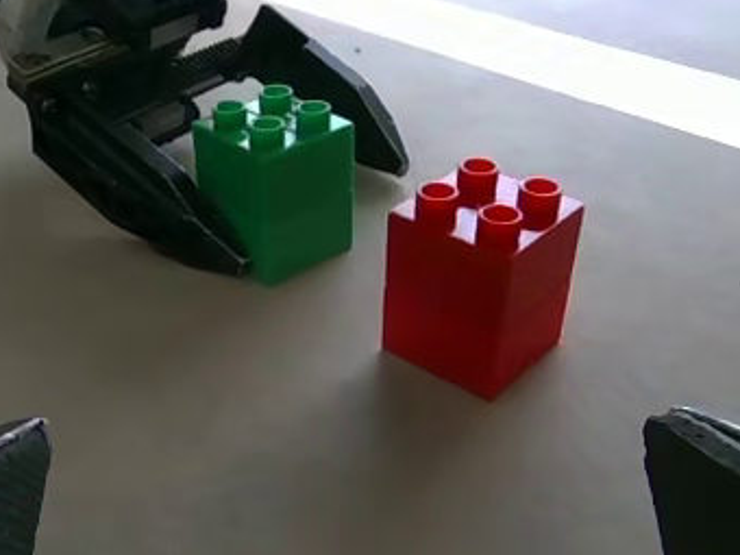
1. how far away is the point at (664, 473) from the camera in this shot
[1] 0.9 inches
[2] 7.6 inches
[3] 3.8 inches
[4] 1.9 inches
[3]
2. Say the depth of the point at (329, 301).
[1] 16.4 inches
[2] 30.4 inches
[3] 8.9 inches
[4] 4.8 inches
[3]
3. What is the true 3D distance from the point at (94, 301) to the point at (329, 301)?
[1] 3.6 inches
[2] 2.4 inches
[2]
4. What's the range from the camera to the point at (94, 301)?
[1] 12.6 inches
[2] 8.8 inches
[2]
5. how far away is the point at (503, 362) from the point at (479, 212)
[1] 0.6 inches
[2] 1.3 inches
[2]
